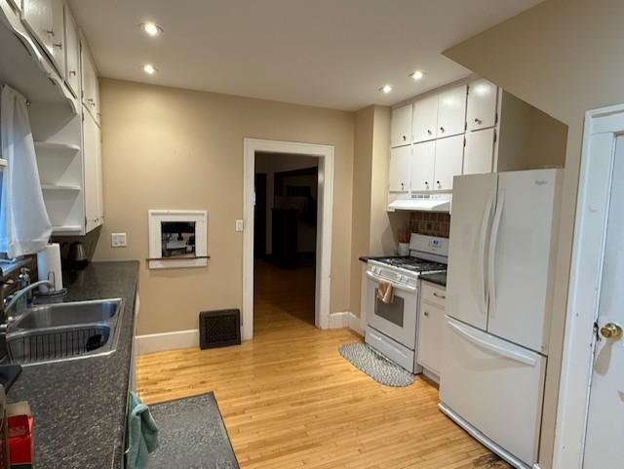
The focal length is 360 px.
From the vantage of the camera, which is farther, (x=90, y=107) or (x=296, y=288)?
(x=296, y=288)

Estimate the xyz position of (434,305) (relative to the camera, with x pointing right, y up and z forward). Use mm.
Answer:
(987, -574, 2930)

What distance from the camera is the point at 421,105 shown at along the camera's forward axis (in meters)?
3.40

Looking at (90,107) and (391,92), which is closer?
(90,107)

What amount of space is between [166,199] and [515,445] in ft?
10.8

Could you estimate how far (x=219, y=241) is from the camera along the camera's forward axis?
3.71 meters

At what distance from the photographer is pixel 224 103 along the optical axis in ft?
11.8

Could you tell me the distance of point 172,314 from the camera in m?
3.59

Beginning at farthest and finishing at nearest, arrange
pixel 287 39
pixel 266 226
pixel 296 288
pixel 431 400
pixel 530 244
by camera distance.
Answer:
pixel 266 226
pixel 296 288
pixel 431 400
pixel 287 39
pixel 530 244

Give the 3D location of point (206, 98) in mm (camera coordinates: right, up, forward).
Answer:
(-1025, 1314, 3520)

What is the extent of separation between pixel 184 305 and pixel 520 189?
307 centimetres

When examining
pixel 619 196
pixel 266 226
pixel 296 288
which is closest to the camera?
pixel 619 196

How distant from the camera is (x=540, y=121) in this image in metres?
2.65

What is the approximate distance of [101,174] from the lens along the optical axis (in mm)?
3176

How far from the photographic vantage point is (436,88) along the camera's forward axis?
3.23 m

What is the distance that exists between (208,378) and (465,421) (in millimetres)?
2009

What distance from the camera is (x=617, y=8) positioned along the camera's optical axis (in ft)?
5.22

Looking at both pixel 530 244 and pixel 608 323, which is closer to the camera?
pixel 608 323

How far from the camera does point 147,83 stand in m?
3.29

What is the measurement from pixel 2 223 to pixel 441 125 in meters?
3.12

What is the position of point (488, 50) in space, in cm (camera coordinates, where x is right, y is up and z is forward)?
(107, 111, 219)

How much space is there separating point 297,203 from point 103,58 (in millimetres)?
6202

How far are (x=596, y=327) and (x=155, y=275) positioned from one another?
11.1ft
